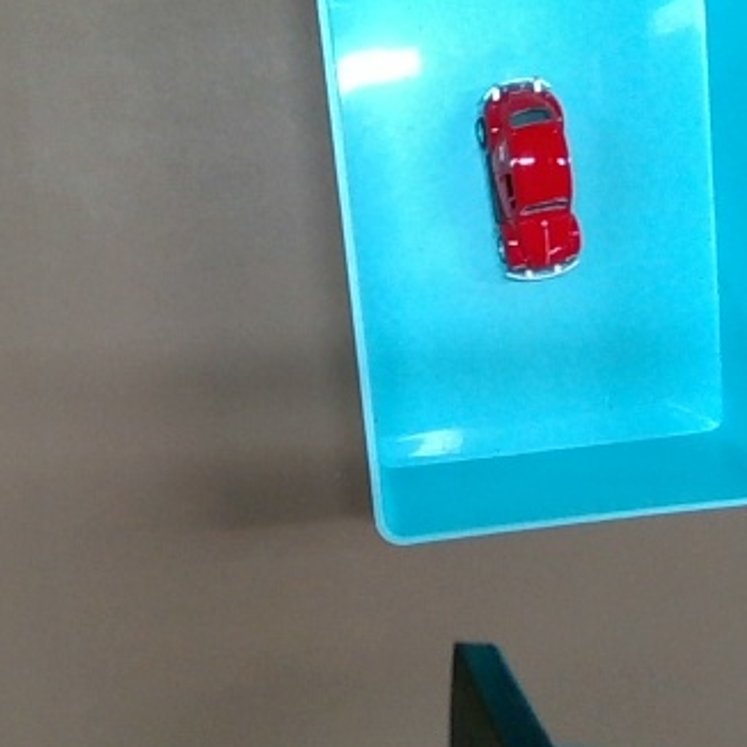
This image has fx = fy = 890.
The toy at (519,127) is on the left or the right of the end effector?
Right.
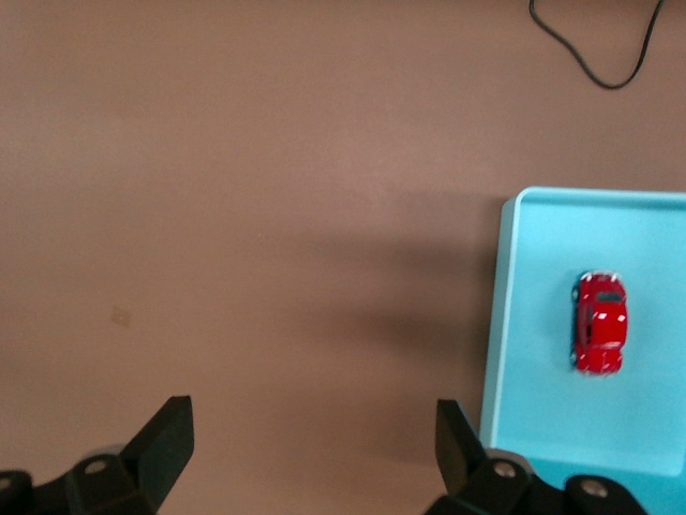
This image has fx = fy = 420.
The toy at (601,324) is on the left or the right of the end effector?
Right.
